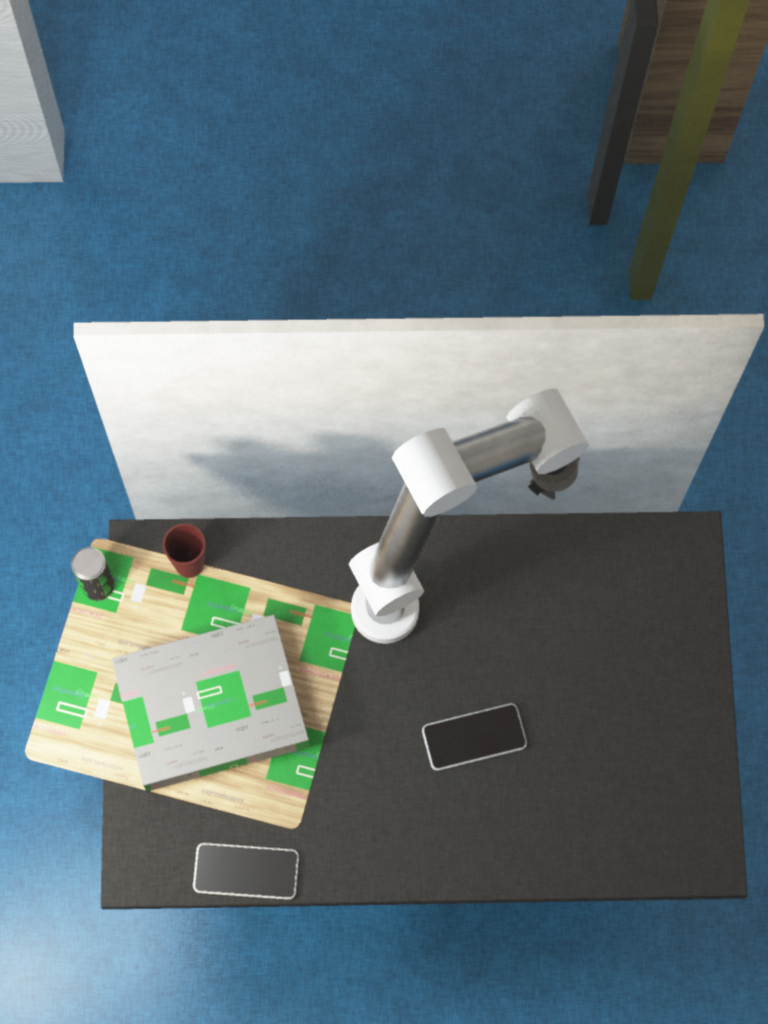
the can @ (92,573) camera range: 3.29 m
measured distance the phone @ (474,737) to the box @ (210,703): 0.42 m
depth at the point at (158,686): 3.32 m
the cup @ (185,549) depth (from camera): 3.43 m
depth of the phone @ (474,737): 3.35 m
